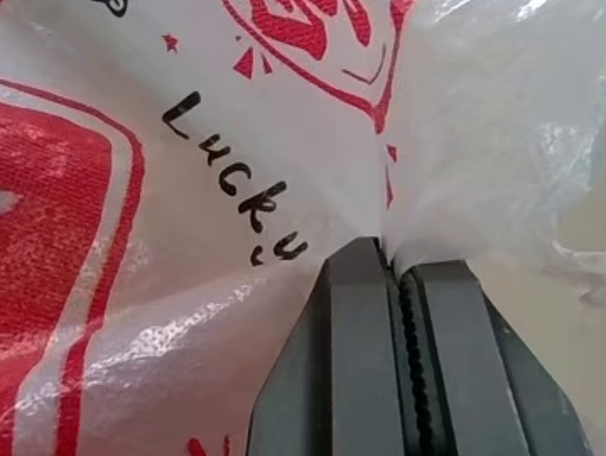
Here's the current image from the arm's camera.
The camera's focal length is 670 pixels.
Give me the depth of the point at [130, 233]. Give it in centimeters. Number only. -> 12.4
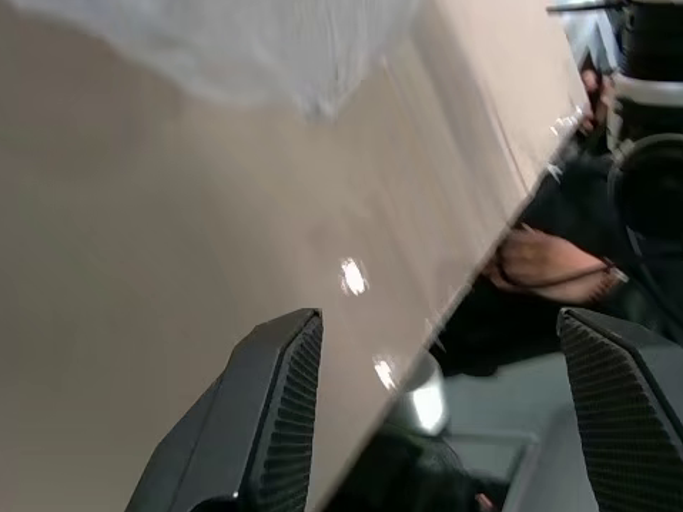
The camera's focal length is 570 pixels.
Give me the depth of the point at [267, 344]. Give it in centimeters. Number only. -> 8.3
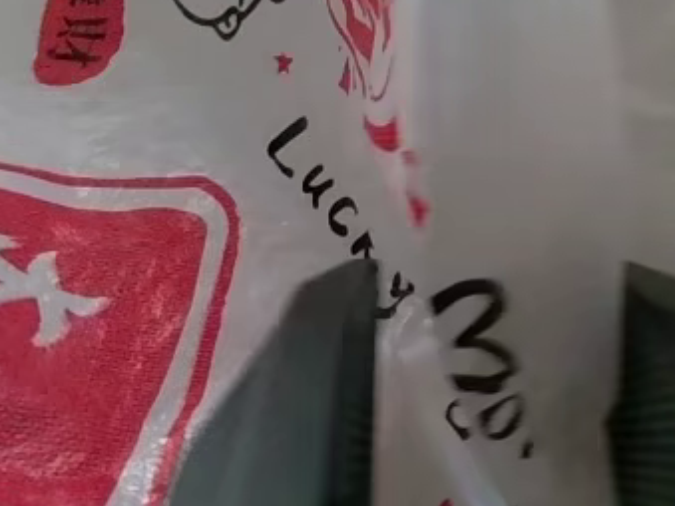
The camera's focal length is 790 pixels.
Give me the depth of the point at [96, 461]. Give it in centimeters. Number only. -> 12.3
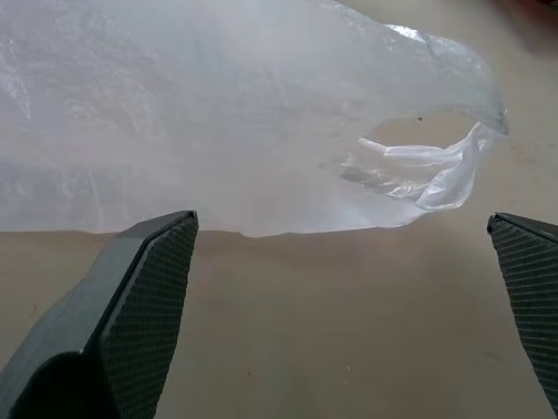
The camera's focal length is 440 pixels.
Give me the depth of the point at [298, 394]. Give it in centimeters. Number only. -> 11.4
